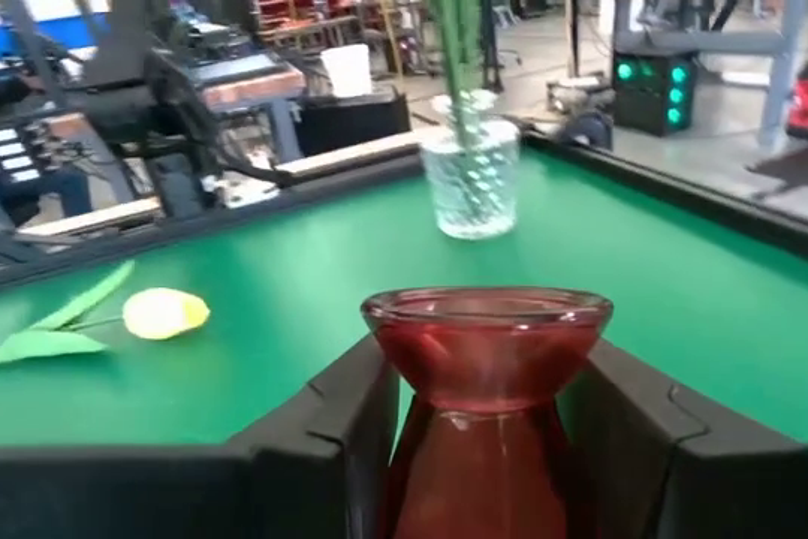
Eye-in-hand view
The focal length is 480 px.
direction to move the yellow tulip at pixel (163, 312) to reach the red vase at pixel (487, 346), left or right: right
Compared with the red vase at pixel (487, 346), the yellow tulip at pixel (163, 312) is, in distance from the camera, farther.
